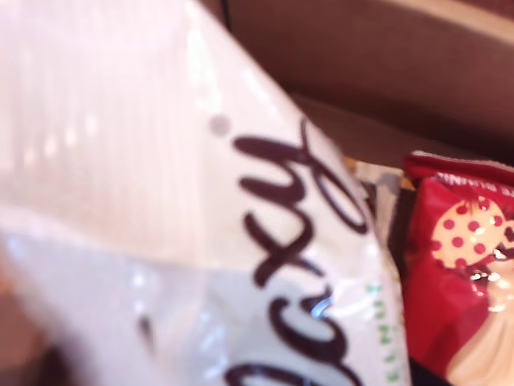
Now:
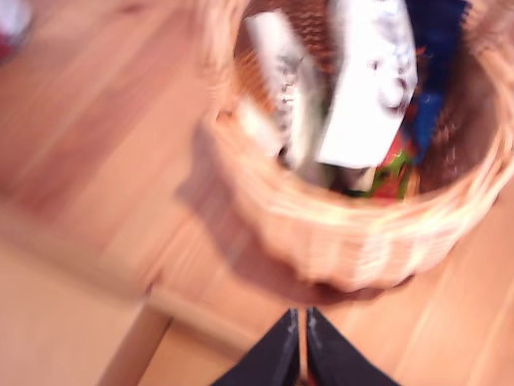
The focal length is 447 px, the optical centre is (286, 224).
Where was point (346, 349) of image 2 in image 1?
on the gripper
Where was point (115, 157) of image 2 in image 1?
out of view
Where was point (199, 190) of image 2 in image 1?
out of view
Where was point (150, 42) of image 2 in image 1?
out of view
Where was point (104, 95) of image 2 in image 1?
out of view
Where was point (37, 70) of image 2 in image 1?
out of view
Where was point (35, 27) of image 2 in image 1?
out of view
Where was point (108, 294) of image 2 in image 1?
out of view
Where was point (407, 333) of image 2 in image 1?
out of view
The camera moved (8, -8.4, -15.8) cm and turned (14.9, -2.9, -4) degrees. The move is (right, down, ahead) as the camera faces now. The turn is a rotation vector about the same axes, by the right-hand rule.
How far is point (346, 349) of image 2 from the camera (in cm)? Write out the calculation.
In image 1: it moves with the camera, so can't triangulate
Depth ≈ 10.2 cm
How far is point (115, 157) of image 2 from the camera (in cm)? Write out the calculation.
In image 1: out of view, so can't triangulate
Depth ≈ 37.2 cm
